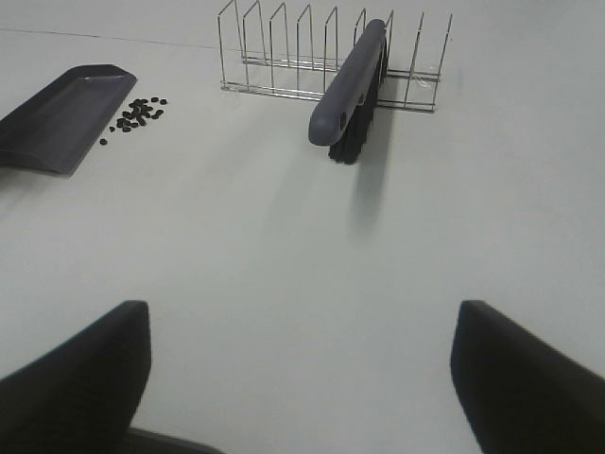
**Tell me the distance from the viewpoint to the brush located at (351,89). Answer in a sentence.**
The distance from the camera to the brush located at (351,89) is 43.4 cm.

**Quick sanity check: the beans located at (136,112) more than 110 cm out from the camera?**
No

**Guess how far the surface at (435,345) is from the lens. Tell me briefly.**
The depth of the surface at (435,345) is 39.0 cm.

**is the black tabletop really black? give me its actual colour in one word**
white

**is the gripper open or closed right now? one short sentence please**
the gripper is open.

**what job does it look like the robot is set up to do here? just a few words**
sweeping up small dark bits

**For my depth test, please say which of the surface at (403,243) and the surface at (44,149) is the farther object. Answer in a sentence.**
Out of the surface at (403,243) and the surface at (44,149), the one further from the camera is the surface at (44,149).

